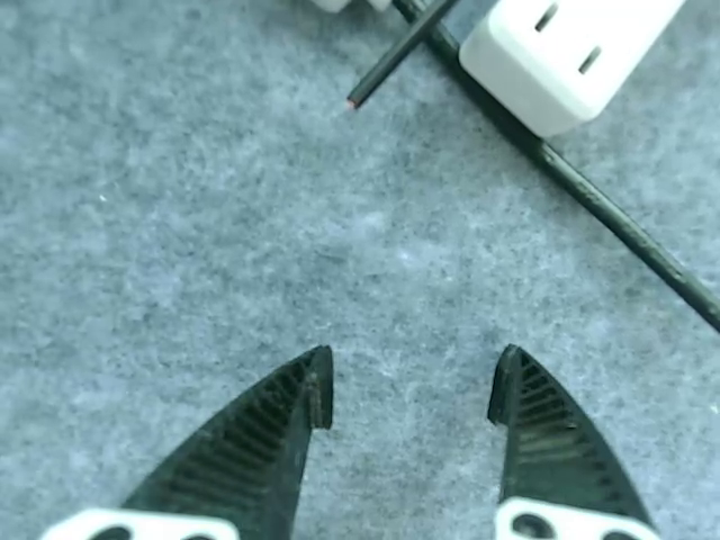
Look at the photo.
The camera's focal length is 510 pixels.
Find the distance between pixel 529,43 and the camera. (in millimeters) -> Looks like 116 millimeters.
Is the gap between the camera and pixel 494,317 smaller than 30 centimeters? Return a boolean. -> true
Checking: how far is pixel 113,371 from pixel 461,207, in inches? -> It comes to 4.3 inches.
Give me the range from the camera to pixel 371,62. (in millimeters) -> Depth: 140 millimeters.
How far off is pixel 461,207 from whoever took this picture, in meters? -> I'd say 0.143 meters.
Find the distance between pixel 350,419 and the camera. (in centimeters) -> 14.6 centimeters, roughly.
